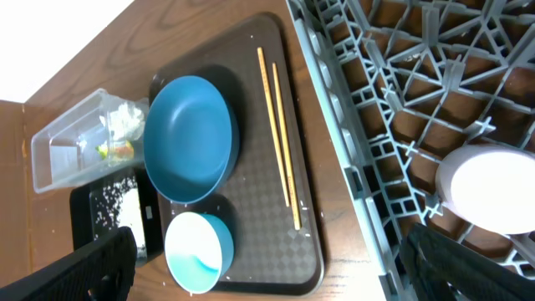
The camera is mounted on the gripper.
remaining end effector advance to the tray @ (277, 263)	0.21 m
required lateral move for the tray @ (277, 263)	right
